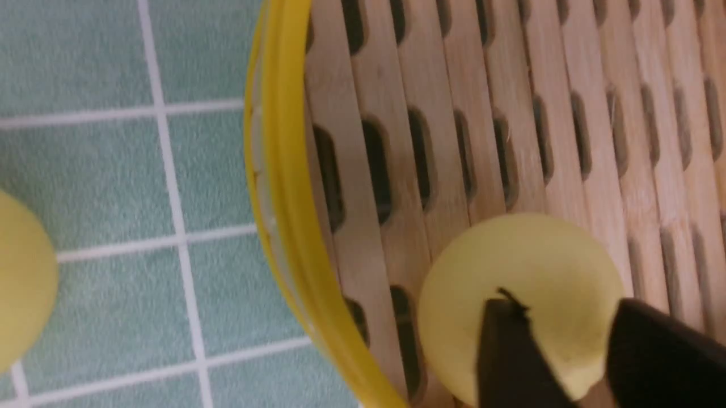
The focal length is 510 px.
The spot at pixel (704, 80) nearer to the lens than the spot at pixel (160, 209)?
a) Yes
b) No
Answer: b) No
The spot at pixel (620, 294) nearer to the lens than the spot at pixel (589, 98)?
a) Yes
b) No
Answer: a) Yes
Say how far the spot at pixel (589, 98) is from the spot at pixel (429, 348).
a) 9.3 cm
b) 6.4 cm
Answer: a) 9.3 cm
At what distance from the camera does the spot at pixel (63, 64) appear?
a) 6.5 cm
b) 14.2 cm
Answer: b) 14.2 cm
i need the depth for the spot at pixel (94, 359)
a) 69.3 cm
b) 41.3 cm
c) 14.6 cm
d) 24.6 cm
Answer: c) 14.6 cm
The spot at pixel (429, 348) — depth?
a) 8.4 cm
b) 13.5 cm
c) 5.3 cm
d) 3.3 cm
Answer: b) 13.5 cm
Estimate the distance that separates the spot at pixel (620, 294) and the spot at pixel (160, 209).
a) 20.8 cm
b) 12.7 cm
c) 7.8 cm
Answer: b) 12.7 cm
